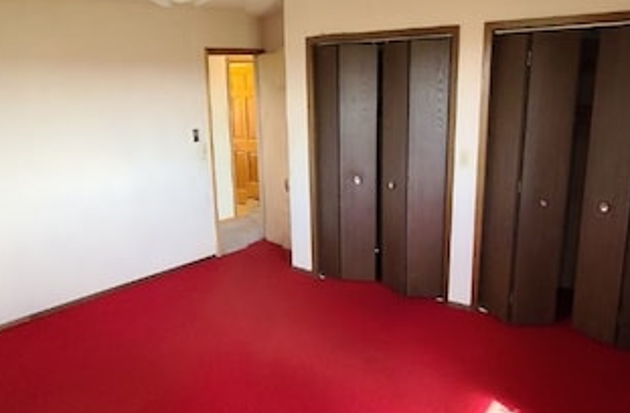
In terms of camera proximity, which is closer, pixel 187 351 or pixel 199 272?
pixel 187 351

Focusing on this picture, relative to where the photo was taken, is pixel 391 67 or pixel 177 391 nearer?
pixel 177 391

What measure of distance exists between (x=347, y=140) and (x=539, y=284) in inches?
62.4

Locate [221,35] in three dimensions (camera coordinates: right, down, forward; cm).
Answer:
(-82, -150, 411)

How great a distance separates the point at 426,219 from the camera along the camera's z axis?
344 centimetres

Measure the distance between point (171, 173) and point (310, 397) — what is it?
89.1 inches

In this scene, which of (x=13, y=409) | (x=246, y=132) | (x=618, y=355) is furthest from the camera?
(x=246, y=132)

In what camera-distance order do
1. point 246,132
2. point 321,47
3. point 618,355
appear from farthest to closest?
point 246,132
point 321,47
point 618,355

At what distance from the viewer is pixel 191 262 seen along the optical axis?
430 centimetres

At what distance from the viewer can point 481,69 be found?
9.87 feet

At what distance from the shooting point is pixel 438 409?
7.99ft

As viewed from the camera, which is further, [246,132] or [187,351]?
[246,132]

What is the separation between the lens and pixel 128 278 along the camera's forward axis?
3856mm

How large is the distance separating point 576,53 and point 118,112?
3045 millimetres

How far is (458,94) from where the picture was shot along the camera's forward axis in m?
3.10

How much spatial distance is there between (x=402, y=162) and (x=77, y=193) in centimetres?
233

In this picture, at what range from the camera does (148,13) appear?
11.7ft

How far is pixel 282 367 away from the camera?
110 inches

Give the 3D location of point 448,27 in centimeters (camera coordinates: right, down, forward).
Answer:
(82, -113, 301)

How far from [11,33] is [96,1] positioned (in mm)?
613

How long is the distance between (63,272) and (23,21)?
1727 millimetres

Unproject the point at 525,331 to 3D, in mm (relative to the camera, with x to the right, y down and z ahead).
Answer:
(1301, 764, 3162)

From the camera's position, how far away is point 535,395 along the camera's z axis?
100 inches
